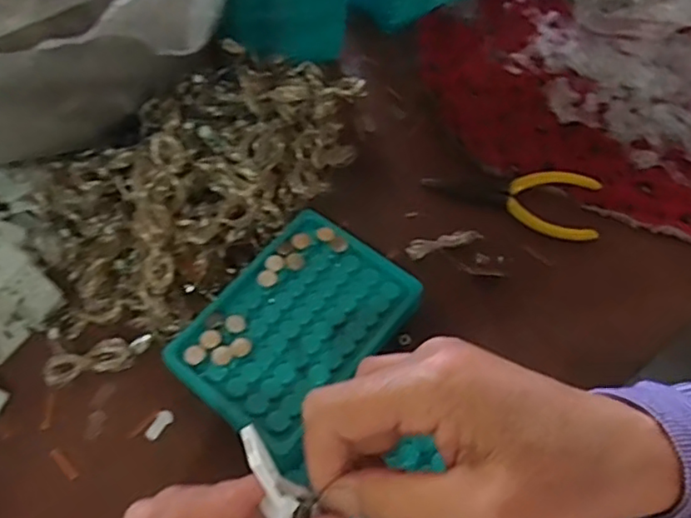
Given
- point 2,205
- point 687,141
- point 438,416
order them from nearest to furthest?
1. point 438,416
2. point 2,205
3. point 687,141

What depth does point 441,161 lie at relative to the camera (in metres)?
0.447

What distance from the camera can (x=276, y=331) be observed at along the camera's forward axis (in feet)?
1.180

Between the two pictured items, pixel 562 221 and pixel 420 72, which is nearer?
pixel 562 221

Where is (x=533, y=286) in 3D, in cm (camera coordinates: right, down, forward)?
(12.5, 1.8, 39.9)

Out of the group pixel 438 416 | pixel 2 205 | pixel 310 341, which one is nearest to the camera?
pixel 438 416

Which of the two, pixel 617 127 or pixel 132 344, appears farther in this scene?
pixel 617 127

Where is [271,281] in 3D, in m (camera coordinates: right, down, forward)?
(-0.045, 0.014, 0.367)

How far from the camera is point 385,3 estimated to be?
0.507 meters

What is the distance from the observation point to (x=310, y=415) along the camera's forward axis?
0.222 metres

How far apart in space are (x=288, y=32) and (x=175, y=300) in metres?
0.234

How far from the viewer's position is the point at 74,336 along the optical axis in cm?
37.9

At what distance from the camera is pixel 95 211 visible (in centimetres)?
39.7

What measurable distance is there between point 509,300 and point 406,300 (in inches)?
3.03

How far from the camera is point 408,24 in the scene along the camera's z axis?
0.525 meters

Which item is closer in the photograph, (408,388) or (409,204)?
(408,388)

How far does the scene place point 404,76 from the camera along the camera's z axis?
1.633ft

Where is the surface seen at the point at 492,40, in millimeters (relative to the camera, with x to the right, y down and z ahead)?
(125, -186, 513)

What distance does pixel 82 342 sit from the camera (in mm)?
373

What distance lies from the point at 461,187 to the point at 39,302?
0.958 ft

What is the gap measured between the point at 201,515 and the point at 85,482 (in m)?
0.166

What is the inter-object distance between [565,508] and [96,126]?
0.347 metres

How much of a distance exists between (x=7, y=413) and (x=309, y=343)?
0.598 ft
